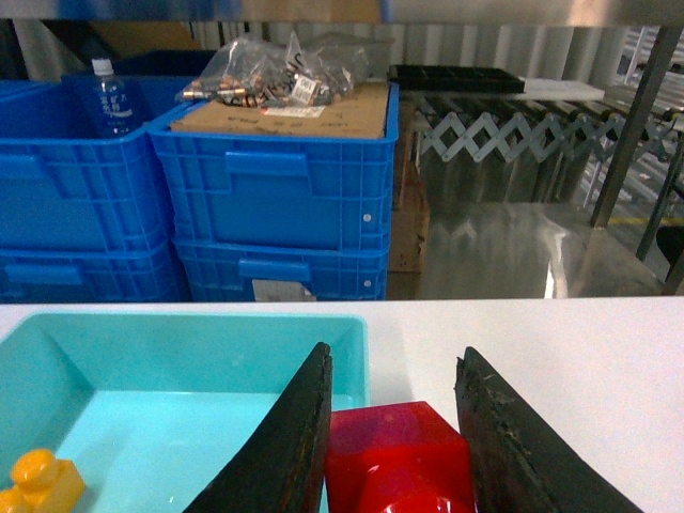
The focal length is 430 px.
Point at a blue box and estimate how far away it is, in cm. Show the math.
Location: (305, 192)
Opposite edges: (164, 167), (392, 167)
Apparent span = 392 - 164 = 228 px
Actual span ≈ 29.9 cm
Distance from the camera = focal length * actual span / apparent span = 430 * 29.9 / 228 = 56.4 cm
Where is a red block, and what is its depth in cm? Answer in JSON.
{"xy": [395, 460], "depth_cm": 8.5}
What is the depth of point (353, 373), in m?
0.410
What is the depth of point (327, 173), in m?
0.545
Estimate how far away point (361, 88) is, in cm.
82.0
